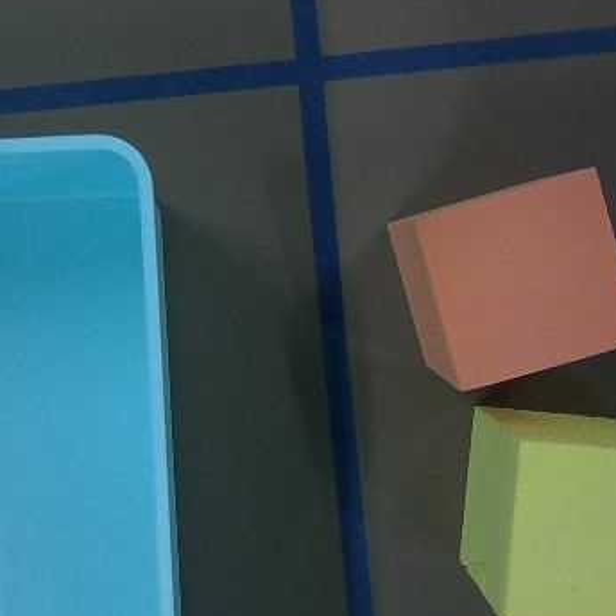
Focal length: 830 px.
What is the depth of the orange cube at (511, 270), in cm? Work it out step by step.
Real span: about 6.1 cm
Endpoints: (490, 193), (539, 369)
Span in pixels = sqrt((539 - 490)^2 + (369 - 193)^2) = 183 px
Depth = focal length * real span / span in pixels = 830 * 6.1 / 183 = 27.7 cm
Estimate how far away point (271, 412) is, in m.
0.34
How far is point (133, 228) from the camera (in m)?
0.34
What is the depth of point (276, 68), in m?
0.33
